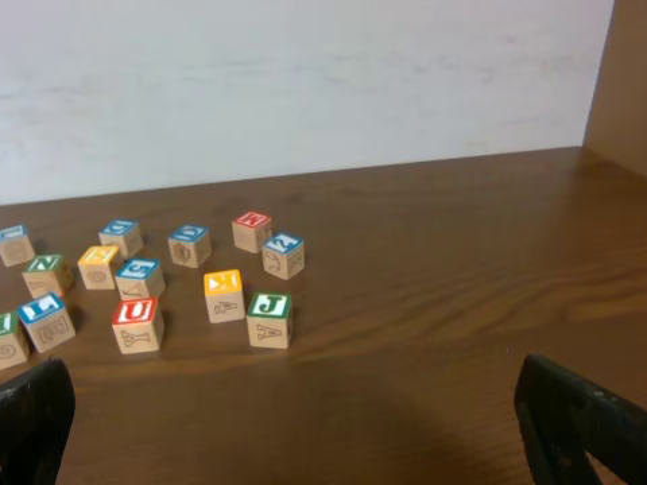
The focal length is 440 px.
you're the gripper. is the yellow-faced cube at 100,260 less than 31 inches from your fingertips? Reply YES or NO.
YES
